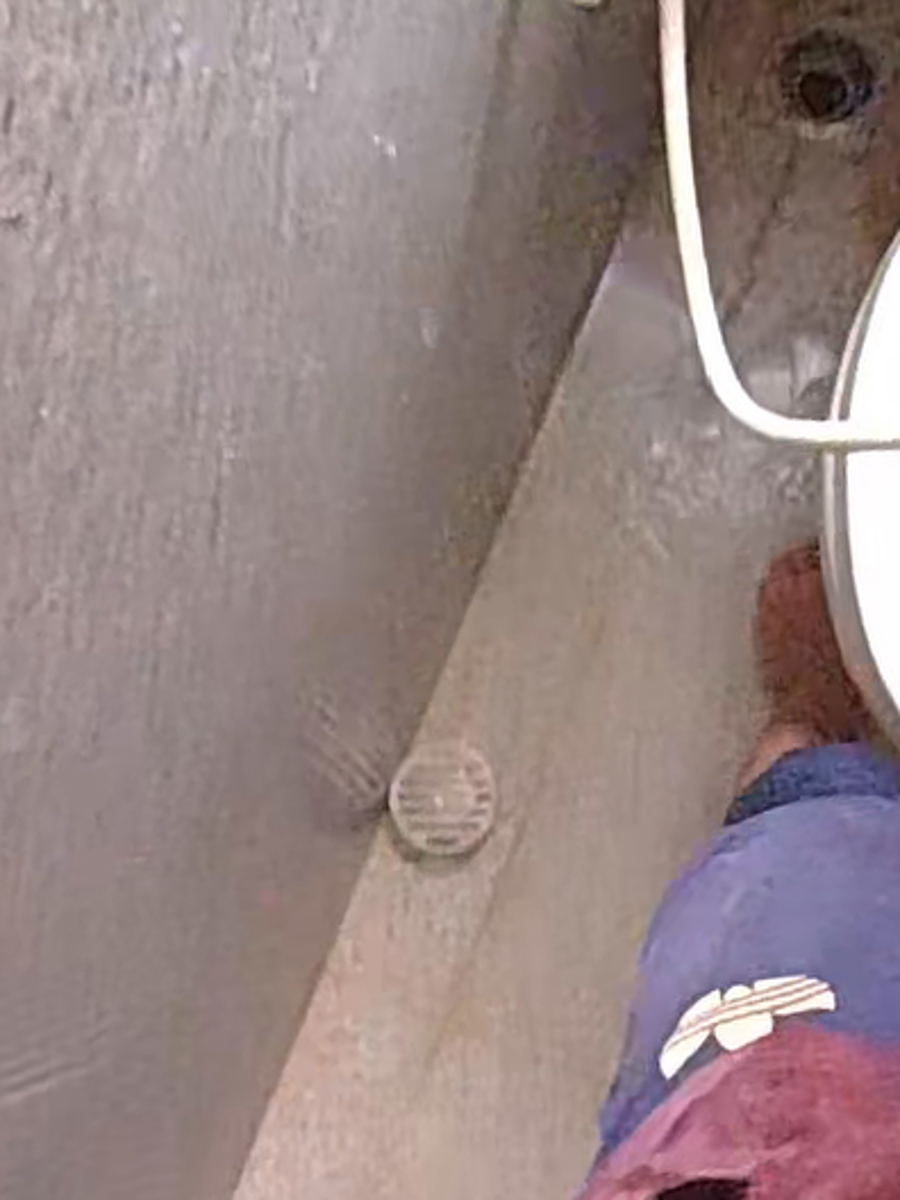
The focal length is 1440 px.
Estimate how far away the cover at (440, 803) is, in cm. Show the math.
Endpoints: (440, 740), (440, 867)
Actual span ≈ 10.2 cm
Apparent span = 867 − 740 = 127 px
Depth = focal length × actual span / apparent span = 1440 × 10.2 / 127 = 115.7 cm
